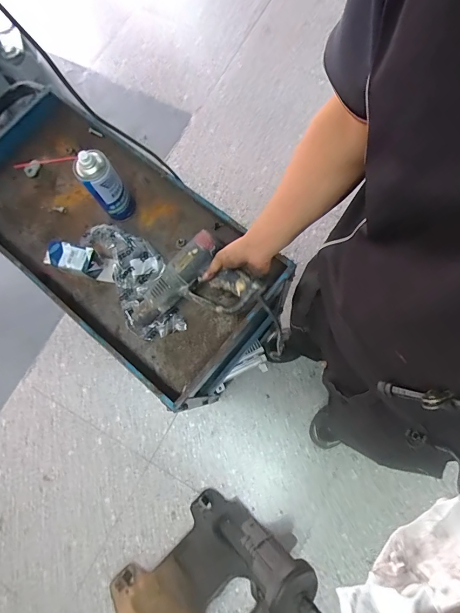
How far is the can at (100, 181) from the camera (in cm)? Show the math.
Opposite edges: (79, 151), (132, 215)
Actual size ≈ 17.0 cm
Apparent size = √((132 − 79)² + (215 − 151)²) = 83 px
Focal length ≈ 360 px
Distance from the camera = focal length × actual size ÷ apparent size = 360 × 17.0 ÷ 83 = 73.7 cm
